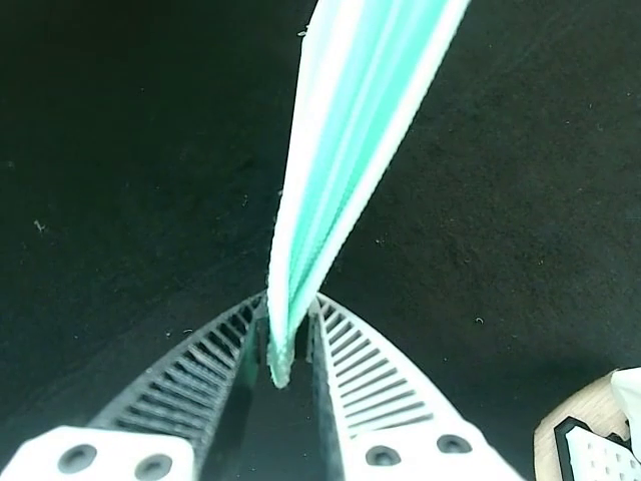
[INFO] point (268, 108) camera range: 26.0 centimeters.
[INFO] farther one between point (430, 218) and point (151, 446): Point (430, 218).
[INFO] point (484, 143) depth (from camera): 26.7 centimeters.
